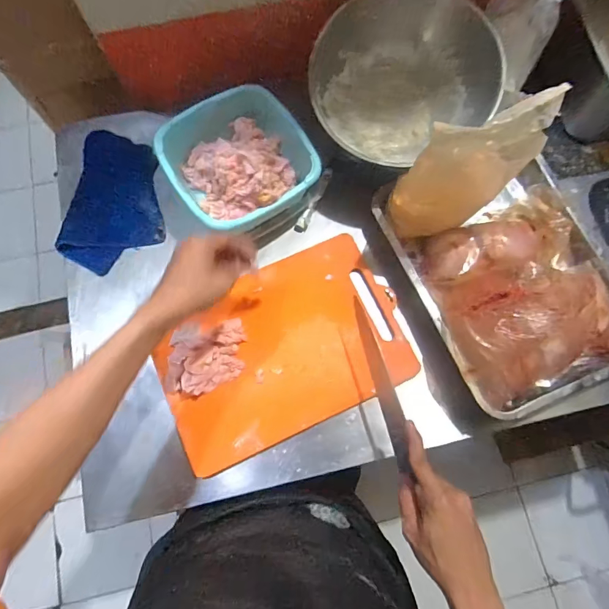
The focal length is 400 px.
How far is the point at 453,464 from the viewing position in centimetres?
139.9

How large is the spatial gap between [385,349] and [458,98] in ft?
1.35

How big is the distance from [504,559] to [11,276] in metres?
2.07

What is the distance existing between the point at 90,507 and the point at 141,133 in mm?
574

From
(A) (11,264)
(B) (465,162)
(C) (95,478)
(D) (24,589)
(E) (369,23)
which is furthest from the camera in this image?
(A) (11,264)

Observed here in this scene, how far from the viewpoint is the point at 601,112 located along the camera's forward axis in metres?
0.69

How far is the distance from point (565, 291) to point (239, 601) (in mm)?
491

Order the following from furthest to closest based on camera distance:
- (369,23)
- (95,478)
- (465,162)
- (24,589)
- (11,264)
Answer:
(11,264) > (24,589) > (369,23) > (95,478) > (465,162)

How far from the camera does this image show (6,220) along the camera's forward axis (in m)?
1.61

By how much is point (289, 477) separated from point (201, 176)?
0.47 m

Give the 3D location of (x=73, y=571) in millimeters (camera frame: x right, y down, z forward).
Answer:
(-737, 852, 1279)

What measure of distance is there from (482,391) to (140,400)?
47.3 centimetres

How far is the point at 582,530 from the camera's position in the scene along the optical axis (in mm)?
1275

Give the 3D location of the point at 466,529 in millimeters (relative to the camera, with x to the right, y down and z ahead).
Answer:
(173, 240, 420)

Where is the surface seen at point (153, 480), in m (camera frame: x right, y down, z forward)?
(-0.208, 0.244, 0.555)

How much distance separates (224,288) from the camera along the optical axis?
455 mm

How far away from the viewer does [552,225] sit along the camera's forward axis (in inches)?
23.58

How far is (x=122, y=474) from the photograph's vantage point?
553 millimetres

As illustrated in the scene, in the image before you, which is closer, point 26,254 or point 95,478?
point 95,478

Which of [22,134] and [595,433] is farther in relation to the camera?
[22,134]

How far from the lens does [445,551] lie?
1.334 ft

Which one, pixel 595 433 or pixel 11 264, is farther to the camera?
pixel 11 264

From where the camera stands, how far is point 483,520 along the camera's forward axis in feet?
4.41
